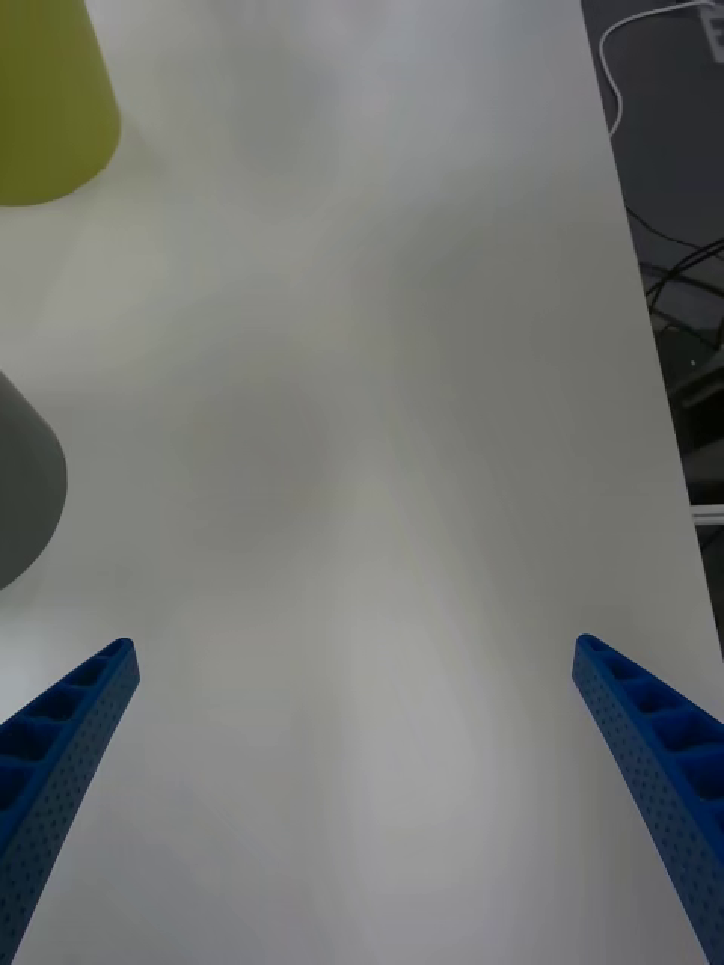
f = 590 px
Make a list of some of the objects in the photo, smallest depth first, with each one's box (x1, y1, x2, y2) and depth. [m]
1. yellow-green cup: [0, 0, 121, 205], 0.453 m
2. black cable: [652, 308, 718, 351], 1.315 m
3. black cable: [638, 261, 724, 297], 1.385 m

